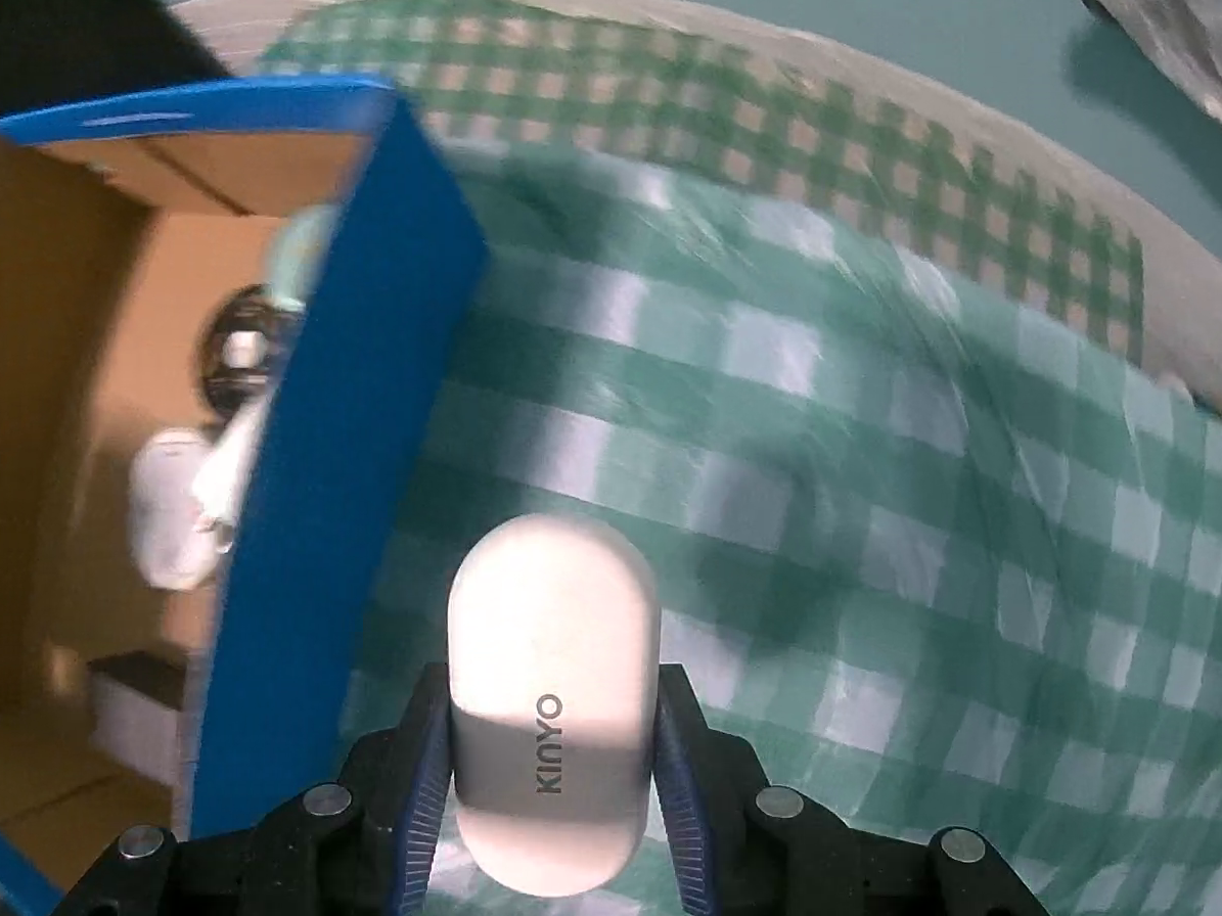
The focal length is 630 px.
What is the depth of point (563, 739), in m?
0.100
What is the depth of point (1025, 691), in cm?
19.7
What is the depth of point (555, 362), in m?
0.224
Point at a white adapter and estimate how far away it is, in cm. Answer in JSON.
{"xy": [555, 612], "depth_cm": 9.8}
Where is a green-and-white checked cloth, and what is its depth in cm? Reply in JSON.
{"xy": [976, 576], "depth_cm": 20.2}
